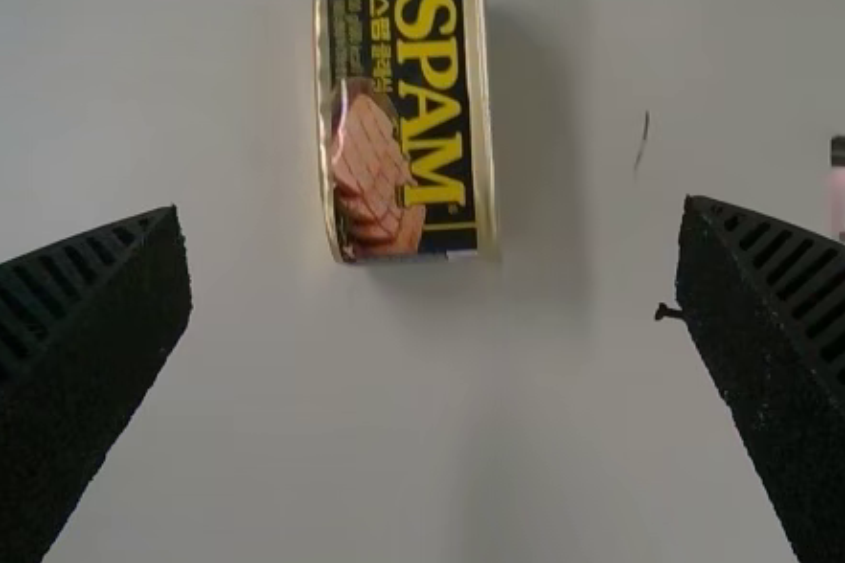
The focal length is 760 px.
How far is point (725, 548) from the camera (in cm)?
25.8
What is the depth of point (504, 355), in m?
0.26
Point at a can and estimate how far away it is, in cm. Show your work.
Location: (399, 50)
Endpoints: (317, 105), (487, 96)
Span in pixels = √((487 − 317)² + (105 − 96)²) = 170 px
True span ≈ 5.0 cm
Depth = focal length × true span / span in pixels = 760 × 5.0 / 170 = 22.4 cm
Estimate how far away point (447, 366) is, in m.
0.26
